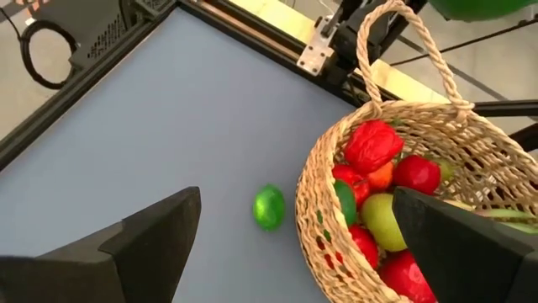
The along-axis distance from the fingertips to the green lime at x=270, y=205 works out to 0.261 metres.
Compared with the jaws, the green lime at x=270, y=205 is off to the left.
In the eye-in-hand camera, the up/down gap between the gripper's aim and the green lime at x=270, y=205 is 0.156 metres down.
